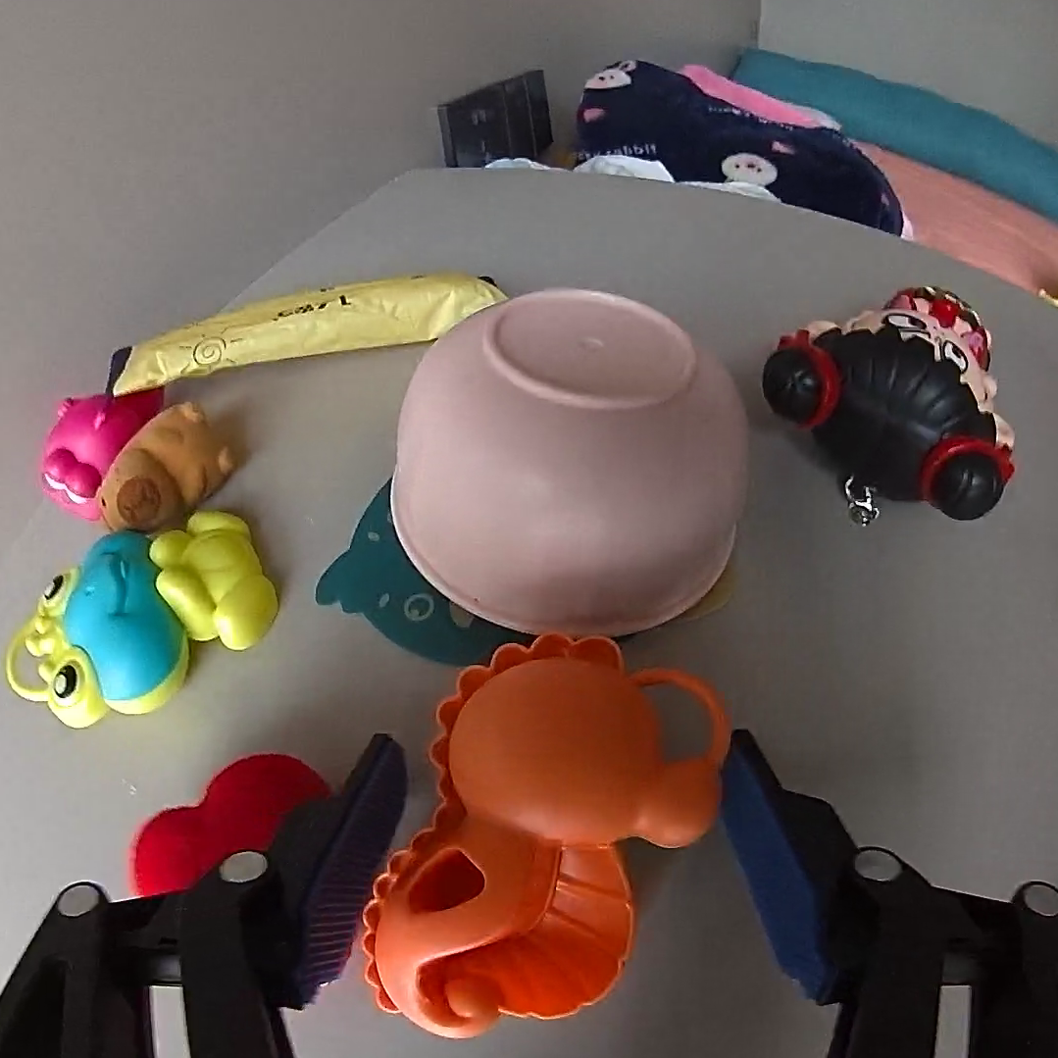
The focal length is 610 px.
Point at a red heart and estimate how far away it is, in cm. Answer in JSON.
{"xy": [241, 810], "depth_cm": 10.0}
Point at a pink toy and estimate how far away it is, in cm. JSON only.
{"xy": [88, 434], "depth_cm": 14.5}
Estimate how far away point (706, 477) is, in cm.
11.5
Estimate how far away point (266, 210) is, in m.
0.23
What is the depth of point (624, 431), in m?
0.11
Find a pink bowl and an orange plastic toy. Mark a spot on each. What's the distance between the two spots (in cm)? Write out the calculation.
Pink bowl: at (568, 487), depth: about 10.8 cm
Orange plastic toy: at (502, 908), depth: about 8.9 cm
Difference in the image plane: about 7.1 cm
Depth difference = 10.8 - 8.9 = 1.9 cm
Distance = sqrt(difference in the image plane^2 + depth difference^2) = sqrt(7.1^2 + 1.9^2) = 7.3 cm
